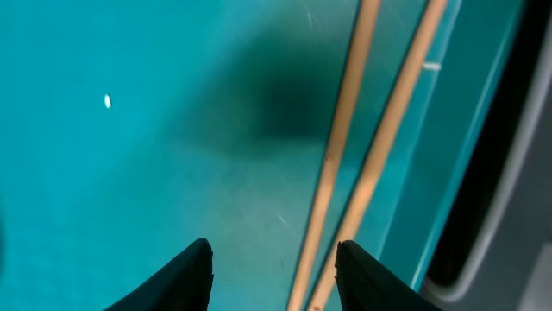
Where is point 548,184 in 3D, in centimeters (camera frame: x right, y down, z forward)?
(10.6, 1.2, 10.7)

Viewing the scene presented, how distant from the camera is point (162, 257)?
15.0 centimetres

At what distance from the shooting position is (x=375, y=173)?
0.12m

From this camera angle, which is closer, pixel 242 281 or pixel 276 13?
pixel 276 13

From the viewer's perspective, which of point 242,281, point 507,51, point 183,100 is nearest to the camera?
point 507,51

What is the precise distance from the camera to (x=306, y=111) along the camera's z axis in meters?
0.12

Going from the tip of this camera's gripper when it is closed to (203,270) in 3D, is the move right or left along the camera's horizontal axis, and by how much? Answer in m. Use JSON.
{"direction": "left", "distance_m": 0.022}

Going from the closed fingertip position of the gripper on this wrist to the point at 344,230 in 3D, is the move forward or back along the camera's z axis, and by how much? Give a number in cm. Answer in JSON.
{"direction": "forward", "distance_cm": 3.8}

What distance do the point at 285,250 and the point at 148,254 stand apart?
0.242 feet

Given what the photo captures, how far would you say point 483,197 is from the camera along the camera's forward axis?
0.387ft

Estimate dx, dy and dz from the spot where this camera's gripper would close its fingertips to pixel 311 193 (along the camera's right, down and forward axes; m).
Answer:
(0.018, -0.016, 0.037)

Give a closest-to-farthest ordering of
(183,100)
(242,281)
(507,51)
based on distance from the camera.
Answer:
(507,51), (183,100), (242,281)

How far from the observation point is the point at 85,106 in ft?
0.42

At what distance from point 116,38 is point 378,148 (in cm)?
12.2

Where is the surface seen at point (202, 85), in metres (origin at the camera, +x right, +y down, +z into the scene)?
(-0.031, -0.030, 0.121)

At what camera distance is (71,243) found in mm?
152

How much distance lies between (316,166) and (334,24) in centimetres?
5.9

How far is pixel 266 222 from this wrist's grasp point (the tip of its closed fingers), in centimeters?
4.3

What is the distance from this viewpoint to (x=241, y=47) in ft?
0.38

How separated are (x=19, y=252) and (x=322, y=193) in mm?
172

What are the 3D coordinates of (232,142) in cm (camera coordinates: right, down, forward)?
(-1.9, -0.5, 12.8)

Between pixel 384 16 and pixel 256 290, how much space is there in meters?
0.14

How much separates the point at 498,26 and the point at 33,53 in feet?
0.61

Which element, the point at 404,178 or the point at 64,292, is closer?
the point at 404,178

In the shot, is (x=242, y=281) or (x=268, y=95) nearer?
(x=268, y=95)

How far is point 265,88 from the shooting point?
0.12 metres

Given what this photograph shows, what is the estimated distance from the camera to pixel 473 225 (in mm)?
122
